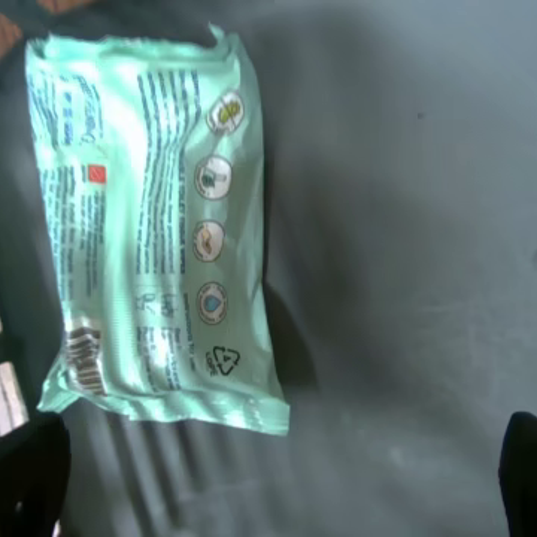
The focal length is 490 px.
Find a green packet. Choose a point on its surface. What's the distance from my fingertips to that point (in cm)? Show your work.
Where the fingertips would meet: pixel (271, 441), depth ≈ 9.5 cm
Green packet: pixel (146, 105), depth ≈ 13.8 cm
Forward = object depth - fingertip depth = 13.8 - 9.5 = 4.3 cm
Right of the fingertips ≈ -3.6 cm
Down from the fingertips ≈ -8.1 cm
Straight-line distance = √(forward² + right² + down²) = √(4.3² + (-3.6)² + (-8.1)²) = 9.9 cm
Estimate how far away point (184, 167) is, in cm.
14.0
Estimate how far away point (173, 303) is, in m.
0.142
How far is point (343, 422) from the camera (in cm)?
17.0
